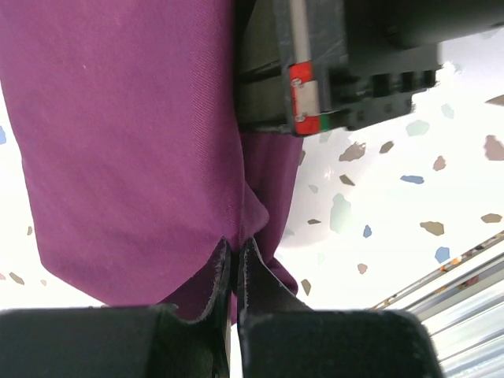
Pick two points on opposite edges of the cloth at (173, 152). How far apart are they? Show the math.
Actual span: about 20.8 cm
Endpoints: (21, 152), (299, 152)
Span in pixels = 299 - 21 = 278 px
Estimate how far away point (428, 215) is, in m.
0.229
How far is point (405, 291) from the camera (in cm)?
25.7
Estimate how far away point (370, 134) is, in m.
0.214
